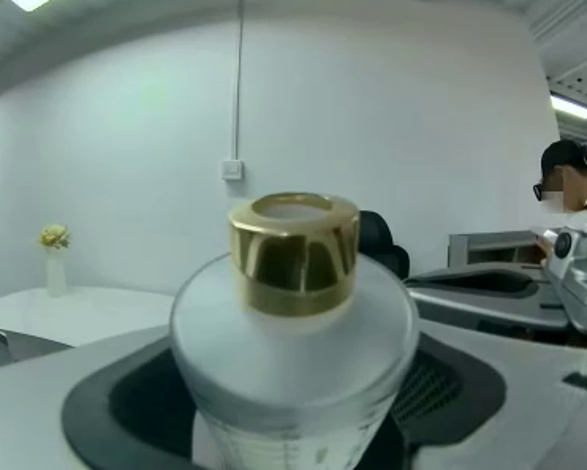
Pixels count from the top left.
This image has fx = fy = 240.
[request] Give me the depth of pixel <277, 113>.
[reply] About 101.7 cm.
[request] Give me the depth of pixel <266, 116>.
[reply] About 102.0 cm.
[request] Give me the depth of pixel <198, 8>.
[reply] About 101.1 cm.
